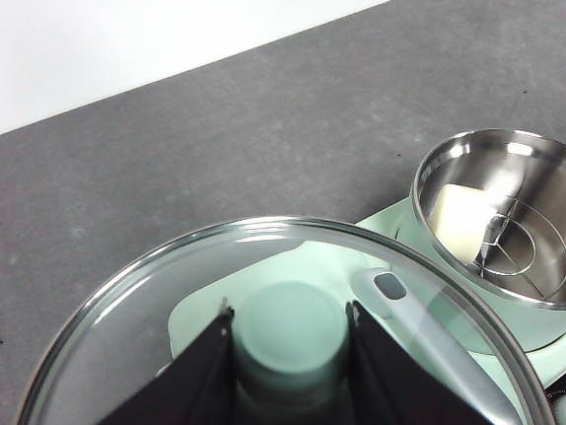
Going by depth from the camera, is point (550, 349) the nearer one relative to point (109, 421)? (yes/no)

No.

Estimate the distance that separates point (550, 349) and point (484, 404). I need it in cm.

Roughly 24.7cm.

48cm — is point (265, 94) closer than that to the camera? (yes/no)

No.

